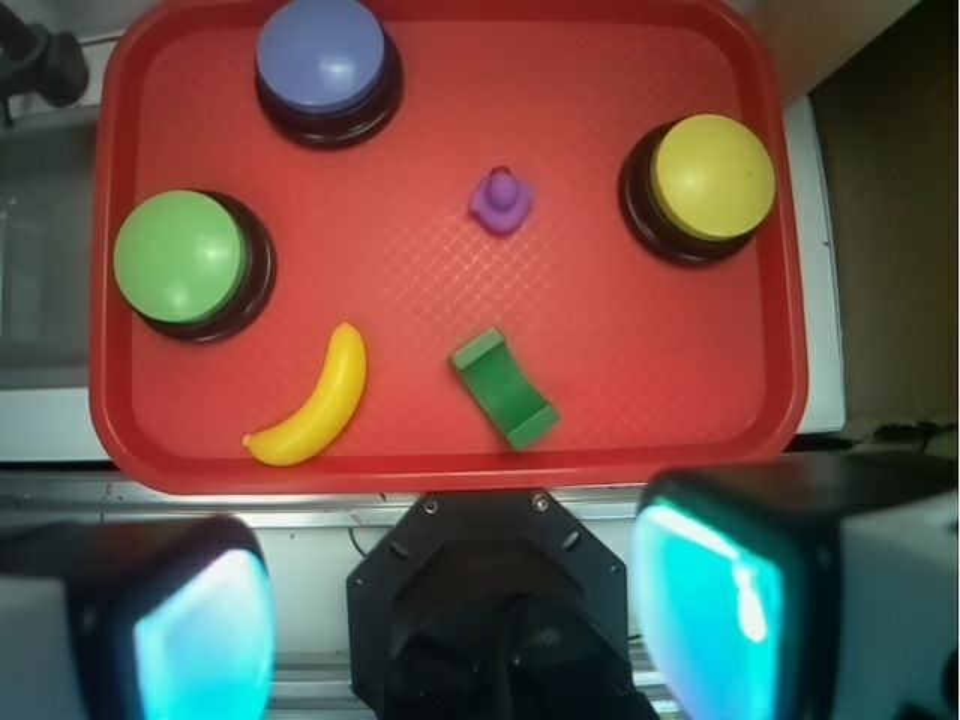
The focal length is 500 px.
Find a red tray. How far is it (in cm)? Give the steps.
Position in the image: (437, 437)
Edges: (93, 247), (795, 247)
Apparent size = 795 − 93 = 702 px
Actual size ≈ 40.4 cm
Distance from the camera = focal length × actual size ÷ apparent size = 500 × 40.4 ÷ 702 = 28.8 cm
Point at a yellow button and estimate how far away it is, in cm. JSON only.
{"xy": [711, 177], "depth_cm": 25.6}
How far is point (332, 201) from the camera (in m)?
0.287
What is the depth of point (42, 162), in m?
0.285
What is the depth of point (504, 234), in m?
0.290
